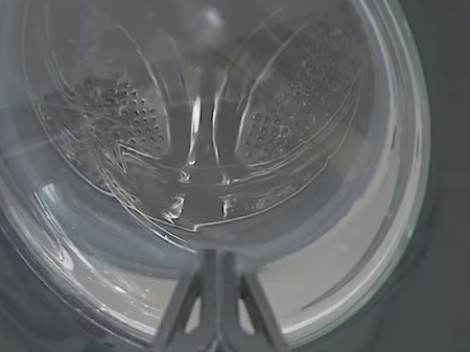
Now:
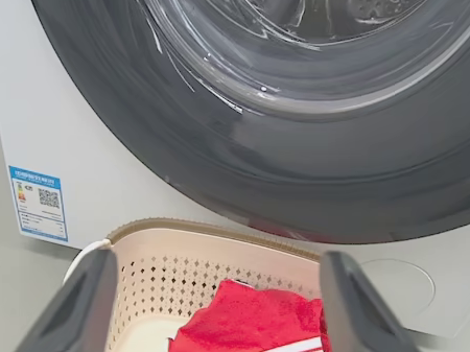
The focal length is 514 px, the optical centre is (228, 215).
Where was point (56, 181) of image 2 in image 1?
out of view
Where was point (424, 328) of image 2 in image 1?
out of view
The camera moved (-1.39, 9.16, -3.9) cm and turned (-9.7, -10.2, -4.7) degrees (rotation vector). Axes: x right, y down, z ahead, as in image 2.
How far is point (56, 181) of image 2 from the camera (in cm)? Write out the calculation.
In image 1: out of view, so can't triangulate
Depth: about 57.6 cm
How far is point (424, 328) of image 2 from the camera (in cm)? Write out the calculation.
In image 1: out of view, so can't triangulate
Depth: about 60.3 cm
